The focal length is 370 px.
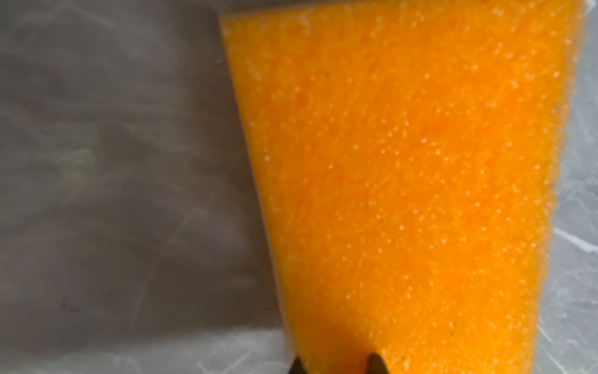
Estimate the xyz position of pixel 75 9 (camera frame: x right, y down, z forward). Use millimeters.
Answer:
(-39, -30, 69)

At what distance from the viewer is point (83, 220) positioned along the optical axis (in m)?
0.085

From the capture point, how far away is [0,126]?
7.5 centimetres

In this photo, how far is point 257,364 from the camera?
11.3cm

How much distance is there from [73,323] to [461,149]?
0.096 meters

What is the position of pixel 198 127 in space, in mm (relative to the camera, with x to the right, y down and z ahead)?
(-21, -12, 82)

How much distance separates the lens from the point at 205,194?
0.290 feet

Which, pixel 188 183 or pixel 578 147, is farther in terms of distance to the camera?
pixel 578 147

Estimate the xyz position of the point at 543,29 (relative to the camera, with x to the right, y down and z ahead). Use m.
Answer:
(0.050, -0.030, 0.070)

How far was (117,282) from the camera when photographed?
0.304 feet

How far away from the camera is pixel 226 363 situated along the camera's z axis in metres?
0.110

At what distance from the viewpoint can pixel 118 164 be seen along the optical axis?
0.082m

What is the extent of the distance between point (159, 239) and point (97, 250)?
1.3cm

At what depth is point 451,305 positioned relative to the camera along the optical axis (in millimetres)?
92

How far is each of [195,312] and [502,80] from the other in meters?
0.090

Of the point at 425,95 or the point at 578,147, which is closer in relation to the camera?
the point at 425,95

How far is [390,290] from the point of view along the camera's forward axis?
0.086 metres

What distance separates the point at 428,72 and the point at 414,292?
0.159 ft

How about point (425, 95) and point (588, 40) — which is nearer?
point (425, 95)

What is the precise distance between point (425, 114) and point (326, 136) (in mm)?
21

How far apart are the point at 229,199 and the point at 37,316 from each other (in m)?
0.048
